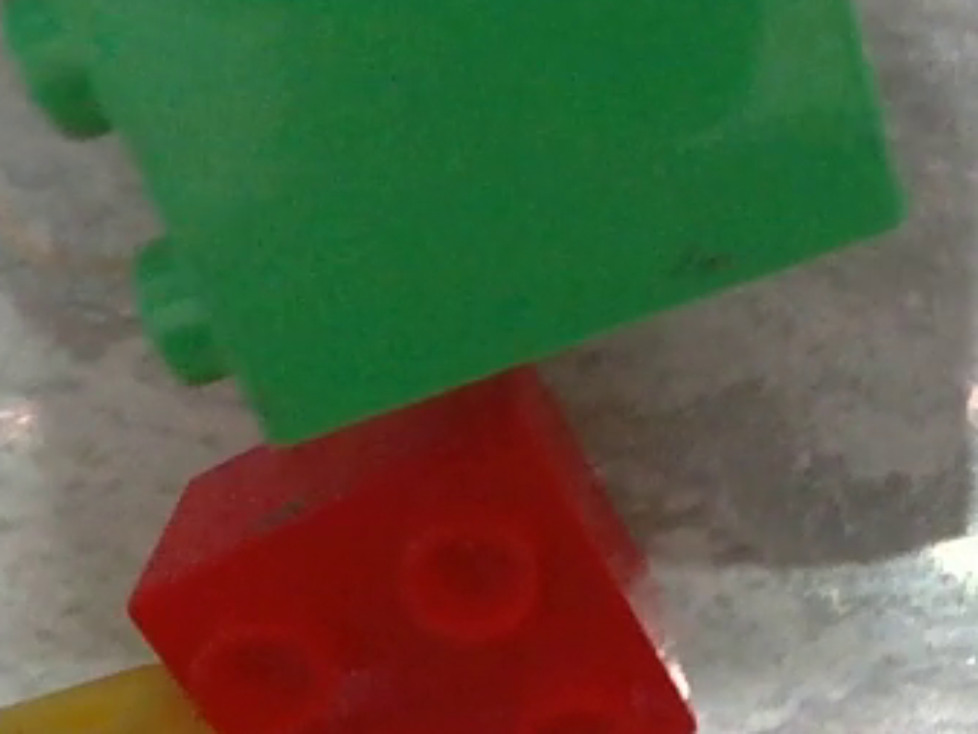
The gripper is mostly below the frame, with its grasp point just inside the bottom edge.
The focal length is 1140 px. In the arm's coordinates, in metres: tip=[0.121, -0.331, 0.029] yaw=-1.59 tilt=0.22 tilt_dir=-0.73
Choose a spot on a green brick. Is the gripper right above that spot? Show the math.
Green brick: at (462, 39)
Spot straight below the gripper: (613, 723)
Gap right in the image ≈ -0.010 m
Gap up in the image ≈ 0.056 m
Image right, in the arm's axes = (cos(yaw), sin(yaw)) = (cos(-1.59), sin(-1.59)) = (-0.019, -1.000)
Image up, in the arm's axes = (-sin(yaw), cos(yaw)) = (1.000, -0.019)
Move = gap right × image right + gap up × image up = -0.010 × (-0.019, -1.000) + 0.056 × (1.000, -0.019) = (0.056, 0.009) m
Goal = tip + move = (0.121, -0.331) + (0.056, 0.009) = (0.177, -0.322) m
Distance to move = √(0.056² + 0.009²) = 0.057 m
Lined up (within 0.02 m)? 0.057 ≥ 0.02, so no
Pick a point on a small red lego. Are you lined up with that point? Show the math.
Small red lego: at (387, 604)
Spot straight below the gripper: (613, 723)
Gap right in the image ≈ -0.017 m
Gap up in the image ≈ 0.016 m
Image right, in the arm's axes = (cos(yaw), sin(yaw)) = (cos(-1.59), sin(-1.59)) = (-0.019, -1.000)
Image up, in the arm's axes = (-sin(yaw), cos(yaw)) = (1.000, -0.019)
Move = gap right × image right + gap up × image up = -0.017 × (-0.019, -1.000) + 0.016 × (1.000, -0.019) = (0.016, 0.017) m
Goal = tip + move = (0.121, -0.331) + (0.016, 0.017) = (0.137, -0.314) m
Distance to move = √(0.016² + 0.017²) = 0.023 m
Lined up (within 0.02 m)? 0.023 ≥ 0.02, so no
